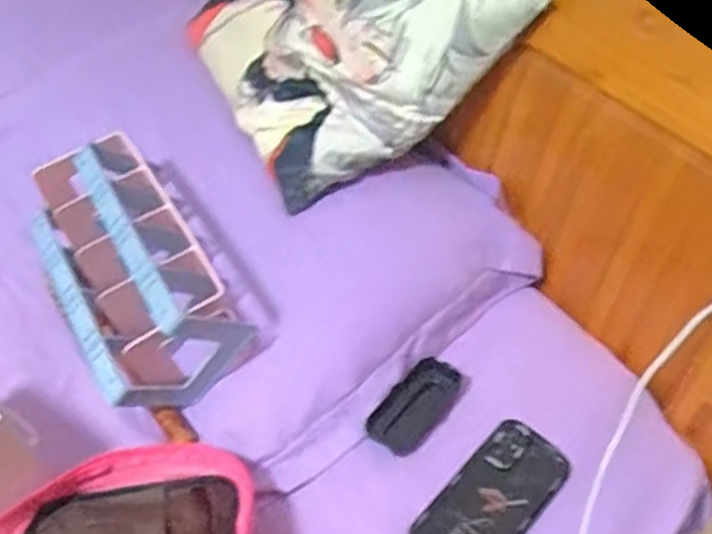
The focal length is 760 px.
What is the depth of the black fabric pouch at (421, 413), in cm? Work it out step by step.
Edges: (449, 364), (383, 446)
Real span ≈ 10.9 cm
Span in the image = √((449 − 383)² + (446 − 364)²) = 105 px
Depth = focal length × real span / span in the image = 760 × 10.9 / 105 = 78.9 cm
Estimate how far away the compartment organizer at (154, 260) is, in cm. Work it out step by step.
Edges: (51, 161), (202, 396)
Real span ≈ 28.4 cm
Span in the image = √((202 − 51)² + (396 − 161)²) = 279 px
Depth = focal length × real span / span in the image = 760 × 28.4 / 279 = 77.4 cm
